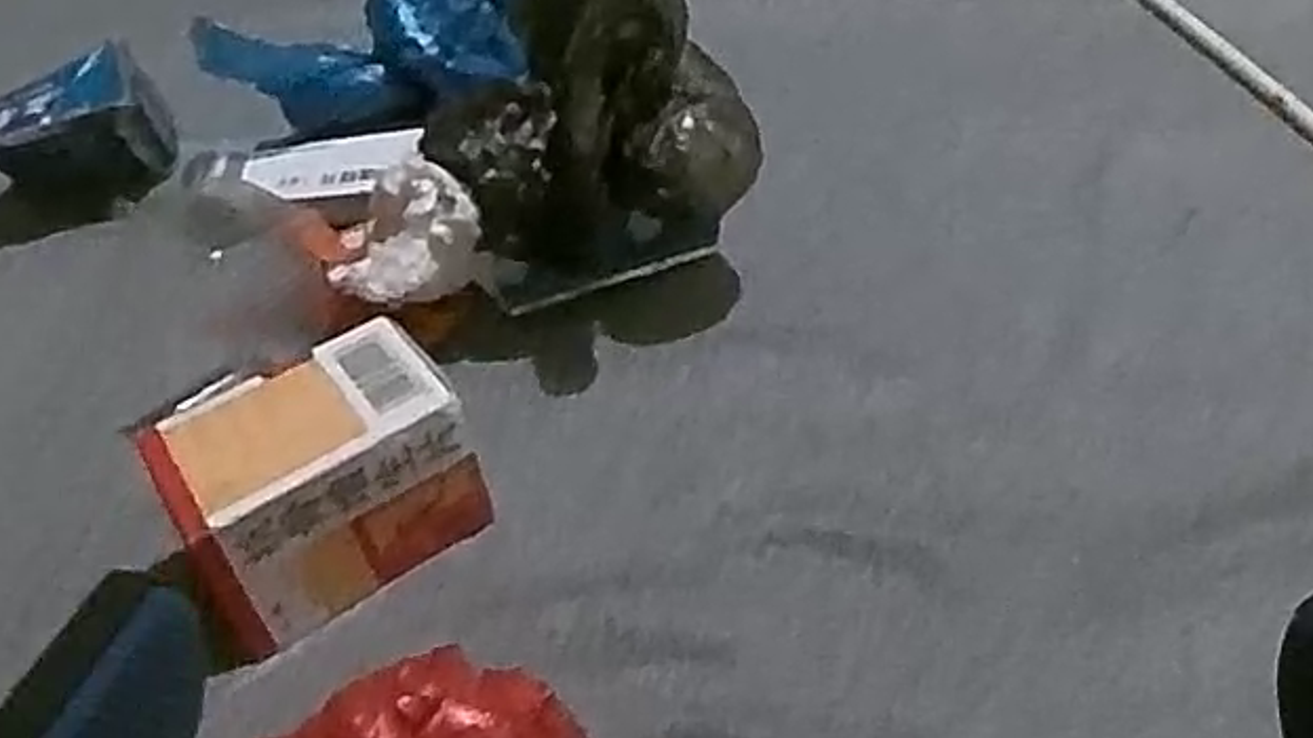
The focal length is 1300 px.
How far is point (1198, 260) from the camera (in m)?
0.43
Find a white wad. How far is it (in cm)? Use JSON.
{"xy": [414, 237], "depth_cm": 38.9}
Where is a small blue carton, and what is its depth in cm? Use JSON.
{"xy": [76, 119], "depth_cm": 46.2}
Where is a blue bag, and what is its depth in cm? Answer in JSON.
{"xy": [393, 36], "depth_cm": 49.3}
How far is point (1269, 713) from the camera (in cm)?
28.3
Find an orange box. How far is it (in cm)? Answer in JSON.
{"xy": [319, 479], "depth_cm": 31.1}
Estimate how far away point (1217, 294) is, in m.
0.41
